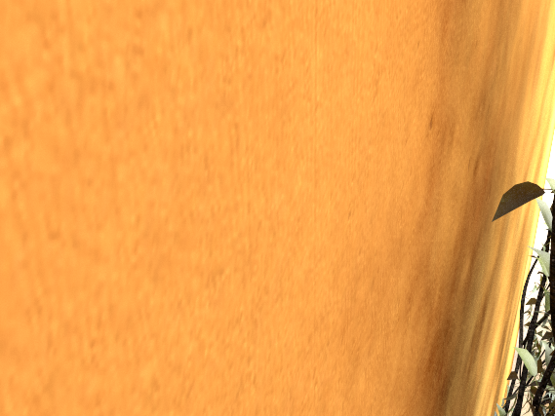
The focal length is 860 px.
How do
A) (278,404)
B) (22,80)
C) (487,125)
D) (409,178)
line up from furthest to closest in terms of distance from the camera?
(487,125), (409,178), (278,404), (22,80)

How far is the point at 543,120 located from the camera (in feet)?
8.08

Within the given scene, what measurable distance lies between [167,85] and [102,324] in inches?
3.2

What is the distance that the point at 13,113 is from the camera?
0.69 feet

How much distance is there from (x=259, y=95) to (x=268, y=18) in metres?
0.03

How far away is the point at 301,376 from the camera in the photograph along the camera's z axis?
0.51 m

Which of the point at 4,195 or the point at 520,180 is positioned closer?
the point at 4,195

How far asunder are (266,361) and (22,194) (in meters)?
0.24

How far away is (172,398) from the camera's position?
13.2 inches

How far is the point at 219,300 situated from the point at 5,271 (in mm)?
154

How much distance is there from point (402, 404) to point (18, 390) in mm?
705

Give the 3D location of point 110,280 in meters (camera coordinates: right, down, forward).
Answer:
(-0.05, 0.02, 0.27)

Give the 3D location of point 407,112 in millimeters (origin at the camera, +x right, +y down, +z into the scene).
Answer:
(98, -73, 660)

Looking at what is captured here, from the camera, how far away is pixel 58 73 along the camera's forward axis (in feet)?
0.73

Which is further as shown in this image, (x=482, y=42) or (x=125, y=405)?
(x=482, y=42)

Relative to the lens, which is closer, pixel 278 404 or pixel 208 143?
pixel 208 143

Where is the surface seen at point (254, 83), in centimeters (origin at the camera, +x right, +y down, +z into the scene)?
(-1, -5, 36)

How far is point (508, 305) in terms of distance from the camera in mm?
2386

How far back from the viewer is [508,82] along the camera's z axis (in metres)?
1.35

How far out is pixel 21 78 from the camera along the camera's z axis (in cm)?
21

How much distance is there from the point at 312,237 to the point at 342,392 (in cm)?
18

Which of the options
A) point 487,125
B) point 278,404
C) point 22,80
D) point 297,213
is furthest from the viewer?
point 487,125

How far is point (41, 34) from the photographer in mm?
214
